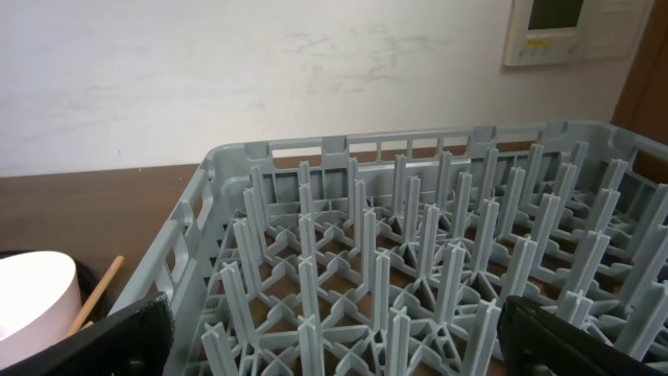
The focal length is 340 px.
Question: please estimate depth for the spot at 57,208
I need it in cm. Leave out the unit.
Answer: 51.1

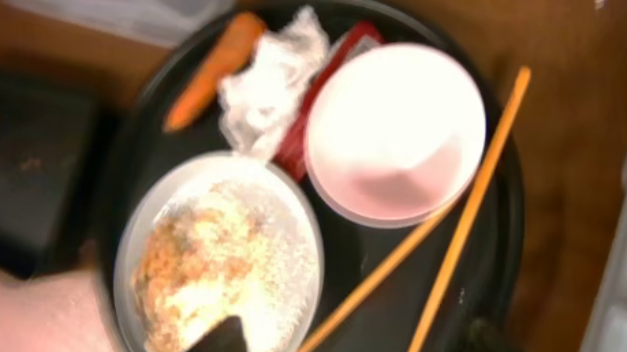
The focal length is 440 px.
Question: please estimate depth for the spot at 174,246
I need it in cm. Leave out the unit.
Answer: 38.0

